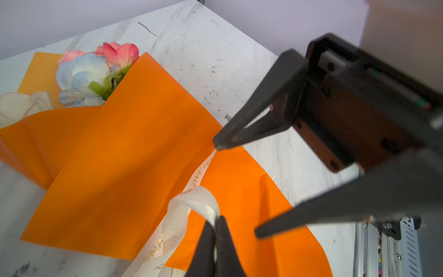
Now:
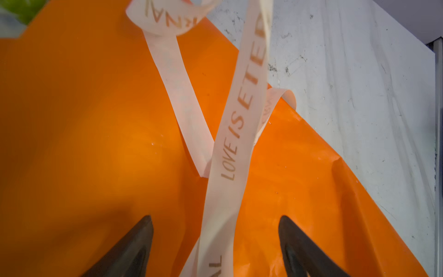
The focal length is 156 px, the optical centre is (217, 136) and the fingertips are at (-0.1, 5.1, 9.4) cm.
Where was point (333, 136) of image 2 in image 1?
[272, 163]
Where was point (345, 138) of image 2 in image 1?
[282, 166]
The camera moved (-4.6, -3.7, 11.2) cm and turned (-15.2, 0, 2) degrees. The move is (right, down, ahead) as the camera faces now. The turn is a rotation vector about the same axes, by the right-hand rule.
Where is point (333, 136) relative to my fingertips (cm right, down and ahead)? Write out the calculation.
Same point in image 1: (272, 163)
Lens distortion: small
Without the rotation = (272, 163) rotated by (15.2, 0, -2) degrees = (272, 119)
Shift in x = 272 - 333 = -61 px
Pixels from centre = 272 - 217 = 55 px
Depth = (focal length · move right - pixels from centre · move ahead) / shift = (156 · (-4.6) - 55 · 11.2) / (-61) = (-717.6 - 616) / (-61) = -1333.6 / (-61) = 21.9 cm
Right of the camera = (x - centre x) · depth / focal length = (333 - 217) · 21.9 / 156 = 16.3 cm
Down from the camera = (y - centre y) · depth / focal length = (136 - 136) · 21.9 / 156 = 0.0 cm
From the fingertips = (right, down, depth) - fingertips = (16.3, 0.0, 21.9) - (-0.1, 5.1, 9.4) = (16.4, -5.1, 12.5) cm
Is that point where the fingertips would close? no
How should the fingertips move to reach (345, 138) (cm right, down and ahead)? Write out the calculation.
Same point in image 1: (282, 166)
Lens distortion: small
Without the rotation = (282, 166) rotated by (15.2, 0, -2) degrees = (281, 122)
Shift in x = 281 - 345 = -64 px
Pixels from centre = 281 - 217 = 64 px
Depth = (focal length · move right - pixels from centre · move ahead) / shift = (156 · (-4.6) - 64 · 11.2) / (-64) = (-717.6 - 716.8) / (-64) = -1434.4 / (-64) = 22.4 cm
Right of the camera = (x - centre x) · depth / focal length = (345 - 217) · 22.4 / 156 = 18.4 cm
Down from the camera = (y - centre y) · depth / focal length = (138 - 136) · 22.4 / 156 = 0.3 cm
From the fingertips = (right, down, depth) - fingertips = (18.4, 0.3, 22.4) - (-0.1, 5.1, 9.4) = (18.5, -4.8, 13.0) cm
Is that point where the fingertips would close? no
